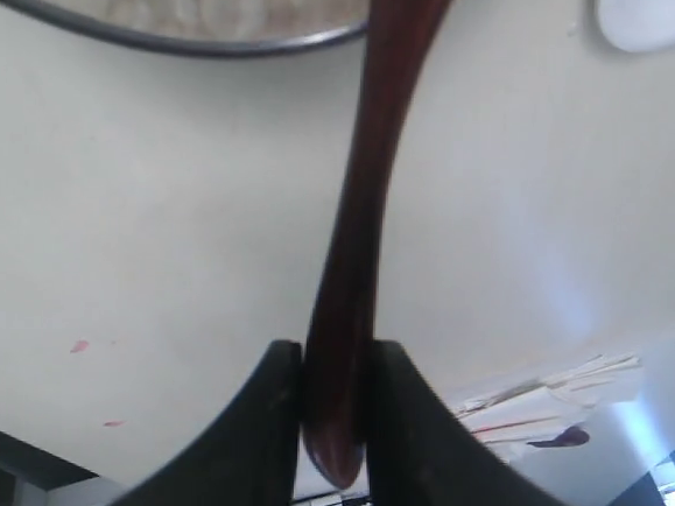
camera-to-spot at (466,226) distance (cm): 30.3
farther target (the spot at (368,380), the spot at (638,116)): spot at (638,116)
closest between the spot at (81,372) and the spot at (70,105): spot at (70,105)
